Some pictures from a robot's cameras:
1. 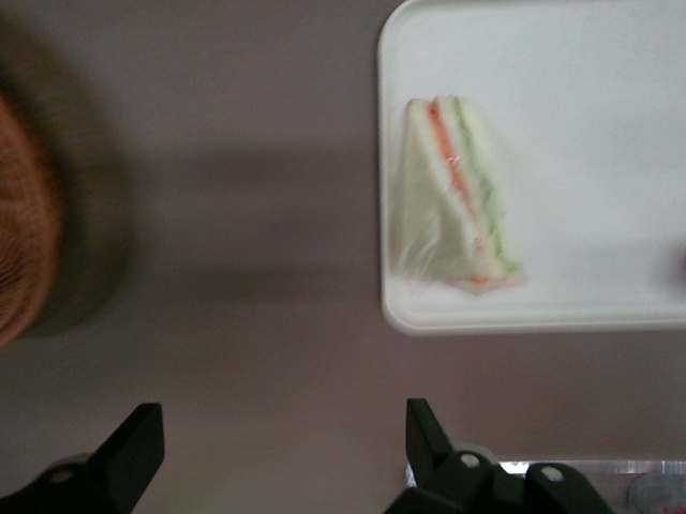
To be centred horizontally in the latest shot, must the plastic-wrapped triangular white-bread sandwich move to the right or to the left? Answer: Left
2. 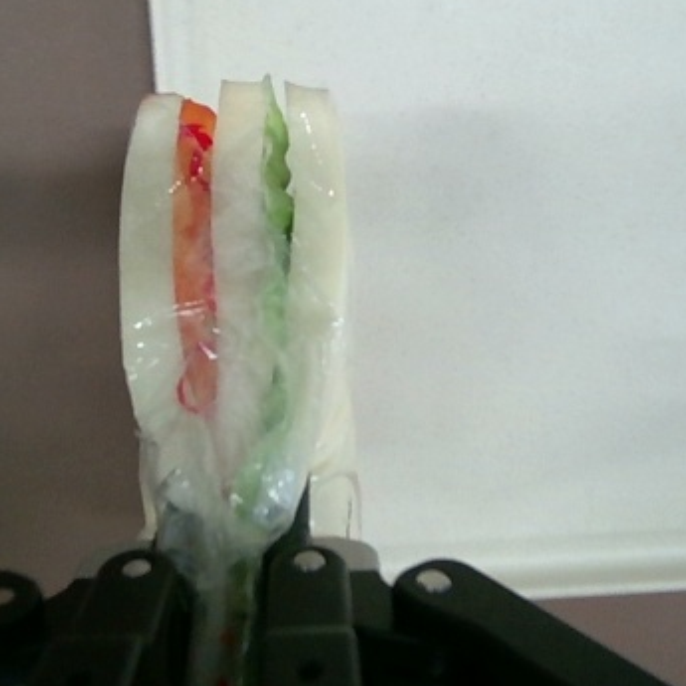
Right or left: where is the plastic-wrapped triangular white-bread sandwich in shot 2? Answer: Left
